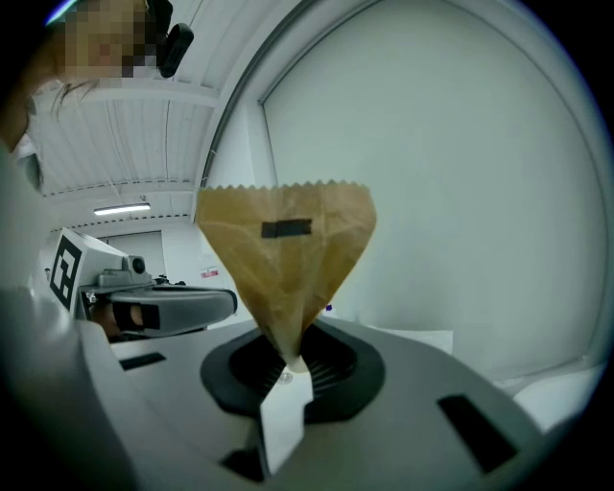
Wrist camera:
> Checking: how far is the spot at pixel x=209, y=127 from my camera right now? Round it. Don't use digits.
One hundred seven centimetres.
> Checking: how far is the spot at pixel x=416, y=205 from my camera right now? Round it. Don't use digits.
Thirty-nine centimetres.
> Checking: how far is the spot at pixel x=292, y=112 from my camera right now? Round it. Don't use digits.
Seventy-two centimetres.
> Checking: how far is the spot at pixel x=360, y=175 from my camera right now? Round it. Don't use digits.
Fifty-two centimetres.
